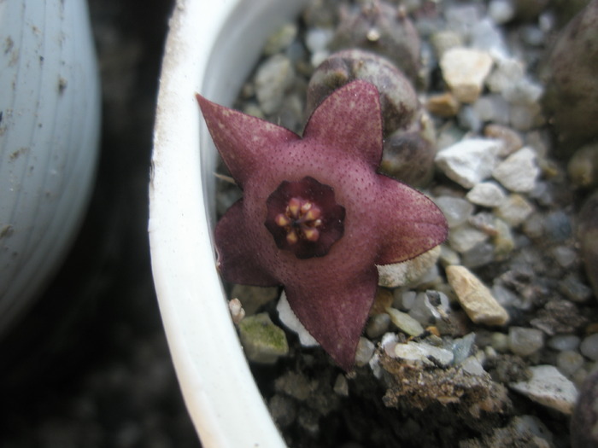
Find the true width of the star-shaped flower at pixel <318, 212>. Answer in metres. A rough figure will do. 0.02 metres
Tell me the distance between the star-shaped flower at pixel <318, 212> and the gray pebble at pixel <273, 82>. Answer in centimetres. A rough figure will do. 3 centimetres
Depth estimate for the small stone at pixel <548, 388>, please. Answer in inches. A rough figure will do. 3 inches
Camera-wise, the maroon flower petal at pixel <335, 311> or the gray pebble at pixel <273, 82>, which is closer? the maroon flower petal
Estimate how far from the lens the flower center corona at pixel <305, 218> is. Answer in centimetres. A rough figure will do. 7 centimetres
